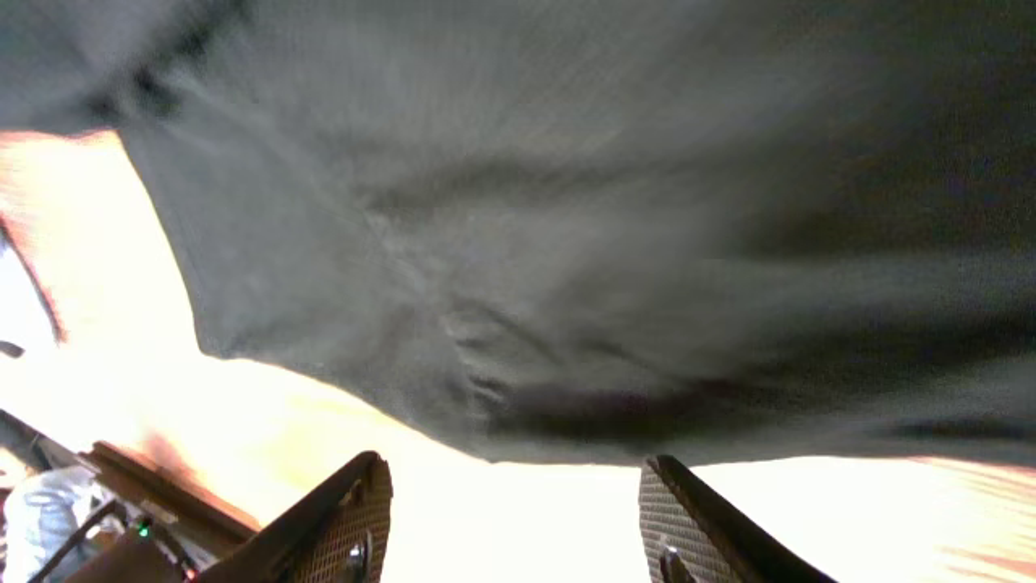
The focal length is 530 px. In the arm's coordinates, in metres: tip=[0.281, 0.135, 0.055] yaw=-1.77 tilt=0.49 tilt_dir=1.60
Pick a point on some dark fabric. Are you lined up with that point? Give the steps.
Dark fabric: pixel (627, 229)
Where the gripper would land: (623, 309)
Offset right in the picture ≈ -0.002 m
Offset up in the picture ≈ 0.023 m
Picture right, in the arm's axes = (cos(yaw), sin(yaw)) = (cos(-1.77), sin(-1.77)) = (-0.198, -0.980)
Picture up, in the arm's axes = (-sin(yaw), cos(yaw)) = (0.980, -0.198)
Move = offset right * picture right + offset up * picture up = -0.002 * (-0.198, -0.980) + 0.023 * (0.980, -0.198) = (0.023, -0.003) m
New position = tip + move = (0.281, 0.135) + (0.023, -0.003) = (0.304, 0.132) m
Distance to move = sqrt(0.023^2 + (-0.003)^2) = 0.023 m
Lined up (within 0.02 m)? 0.023 >= 0.02, so no
